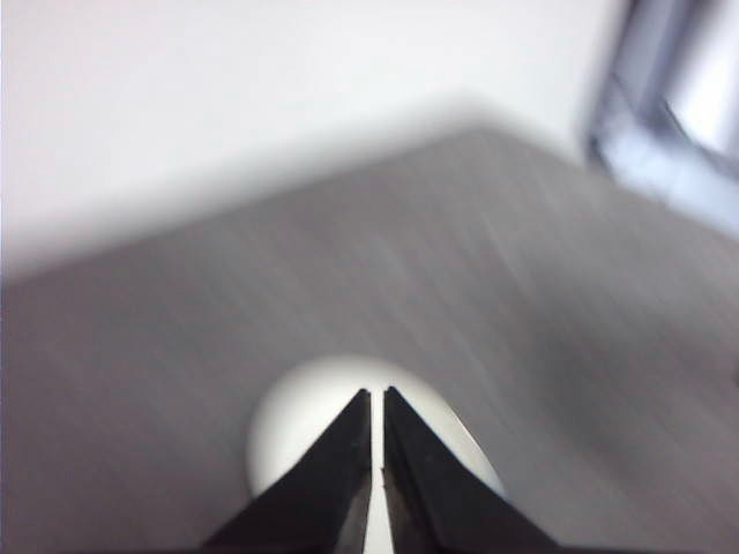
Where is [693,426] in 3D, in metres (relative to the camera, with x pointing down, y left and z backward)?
(0.163, -0.344, -0.575)

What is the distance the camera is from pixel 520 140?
46.16 inches

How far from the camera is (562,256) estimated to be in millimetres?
822

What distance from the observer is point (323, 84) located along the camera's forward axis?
0.840 metres

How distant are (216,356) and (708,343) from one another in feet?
2.045

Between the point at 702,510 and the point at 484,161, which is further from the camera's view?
the point at 484,161

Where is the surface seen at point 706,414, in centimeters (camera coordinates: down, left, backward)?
(15.4, -36.8, -59.1)

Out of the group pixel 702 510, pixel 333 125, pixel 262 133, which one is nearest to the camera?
pixel 702 510

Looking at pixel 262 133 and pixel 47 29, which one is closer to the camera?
pixel 47 29

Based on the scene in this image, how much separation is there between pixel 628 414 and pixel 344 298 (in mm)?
361

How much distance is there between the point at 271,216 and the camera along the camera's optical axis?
2.712 feet

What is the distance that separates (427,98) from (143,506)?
828 millimetres

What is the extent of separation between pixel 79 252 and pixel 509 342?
1.883 feet

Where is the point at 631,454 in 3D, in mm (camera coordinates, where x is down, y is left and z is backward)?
(180, -258, -538)

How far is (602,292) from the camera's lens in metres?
0.757

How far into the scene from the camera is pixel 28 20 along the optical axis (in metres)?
0.538

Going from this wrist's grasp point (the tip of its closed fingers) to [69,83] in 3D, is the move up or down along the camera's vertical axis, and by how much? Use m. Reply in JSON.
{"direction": "up", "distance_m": 0.249}

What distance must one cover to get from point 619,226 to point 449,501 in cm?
93.9

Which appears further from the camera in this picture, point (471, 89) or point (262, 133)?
point (471, 89)

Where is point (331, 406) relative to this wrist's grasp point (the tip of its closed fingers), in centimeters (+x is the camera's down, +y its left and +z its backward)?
(10.3, 4.8, -41.5)

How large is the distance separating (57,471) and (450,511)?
0.503 m

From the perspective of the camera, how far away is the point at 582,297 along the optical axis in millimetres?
745

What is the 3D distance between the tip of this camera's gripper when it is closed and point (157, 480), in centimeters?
41.9

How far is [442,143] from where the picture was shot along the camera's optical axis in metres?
1.107

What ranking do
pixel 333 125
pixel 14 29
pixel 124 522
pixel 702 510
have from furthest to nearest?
pixel 333 125, pixel 14 29, pixel 702 510, pixel 124 522

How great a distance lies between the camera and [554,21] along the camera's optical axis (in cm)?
111.7

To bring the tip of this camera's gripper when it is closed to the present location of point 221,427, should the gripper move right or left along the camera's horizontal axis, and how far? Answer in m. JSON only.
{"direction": "left", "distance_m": 0.154}
